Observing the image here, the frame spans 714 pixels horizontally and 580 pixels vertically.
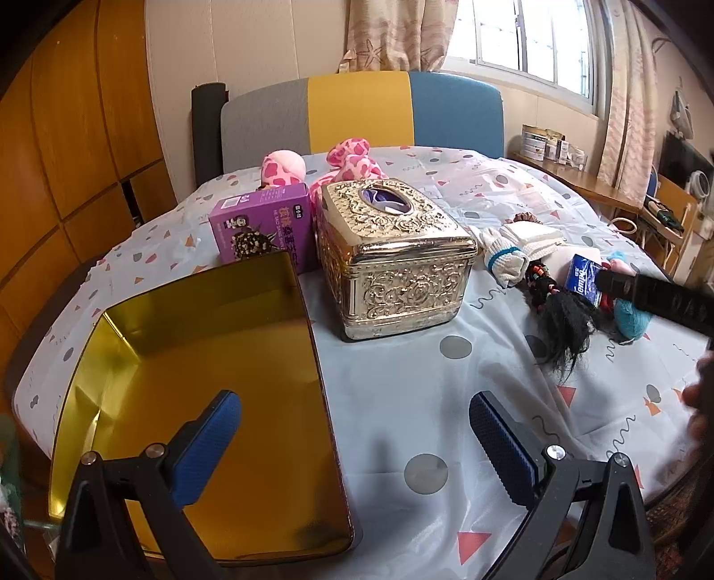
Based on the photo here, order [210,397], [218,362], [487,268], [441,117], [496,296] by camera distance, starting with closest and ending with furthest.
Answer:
[210,397] < [218,362] < [496,296] < [487,268] < [441,117]

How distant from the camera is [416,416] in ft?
0.647

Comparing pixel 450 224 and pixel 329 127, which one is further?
pixel 329 127

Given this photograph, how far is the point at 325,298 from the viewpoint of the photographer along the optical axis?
0.305 m

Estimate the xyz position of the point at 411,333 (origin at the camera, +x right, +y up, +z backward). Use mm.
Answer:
(55, -21, -262)

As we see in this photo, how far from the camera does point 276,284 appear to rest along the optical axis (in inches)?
11.97

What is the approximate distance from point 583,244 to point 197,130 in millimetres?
1426

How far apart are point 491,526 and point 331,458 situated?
0.128m

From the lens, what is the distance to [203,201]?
23.35 inches

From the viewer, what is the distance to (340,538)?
0.432 ft

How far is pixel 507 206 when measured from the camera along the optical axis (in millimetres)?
451

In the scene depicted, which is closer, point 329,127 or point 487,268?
point 487,268

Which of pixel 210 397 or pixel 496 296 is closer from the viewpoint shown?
pixel 210 397

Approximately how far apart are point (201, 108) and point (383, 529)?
1.417 m

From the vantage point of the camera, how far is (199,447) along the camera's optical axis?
0.234 feet

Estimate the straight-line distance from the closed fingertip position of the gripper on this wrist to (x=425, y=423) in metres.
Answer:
0.096

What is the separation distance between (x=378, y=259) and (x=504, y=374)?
0.153 m

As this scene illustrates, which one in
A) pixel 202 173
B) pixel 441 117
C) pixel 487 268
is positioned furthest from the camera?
pixel 202 173

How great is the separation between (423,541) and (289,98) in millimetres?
1187

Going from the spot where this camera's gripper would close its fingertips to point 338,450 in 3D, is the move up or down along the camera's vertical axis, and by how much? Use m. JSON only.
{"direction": "down", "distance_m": 0.066}

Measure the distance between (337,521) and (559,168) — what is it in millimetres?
1456

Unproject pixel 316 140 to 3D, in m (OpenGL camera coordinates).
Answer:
(-0.139, 0.621, -0.852)

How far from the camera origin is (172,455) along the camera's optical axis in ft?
0.199

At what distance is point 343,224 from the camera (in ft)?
0.712

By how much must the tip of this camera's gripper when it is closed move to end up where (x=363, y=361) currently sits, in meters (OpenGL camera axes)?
(0.008, -0.009, -0.109)

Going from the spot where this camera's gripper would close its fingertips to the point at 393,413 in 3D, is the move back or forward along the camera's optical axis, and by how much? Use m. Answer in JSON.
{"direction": "forward", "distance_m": 0.070}

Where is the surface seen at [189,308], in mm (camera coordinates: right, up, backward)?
(-202, 4, -292)
